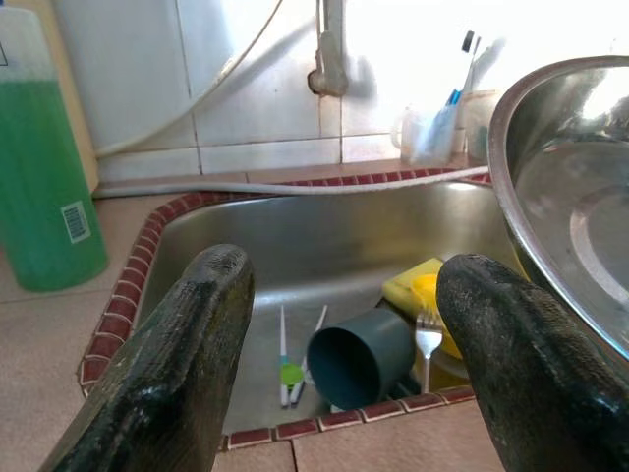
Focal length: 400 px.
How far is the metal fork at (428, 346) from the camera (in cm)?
38.9
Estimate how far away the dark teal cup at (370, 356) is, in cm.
38.5
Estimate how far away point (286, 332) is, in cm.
46.3
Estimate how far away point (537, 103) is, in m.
0.181
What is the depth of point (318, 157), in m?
0.545
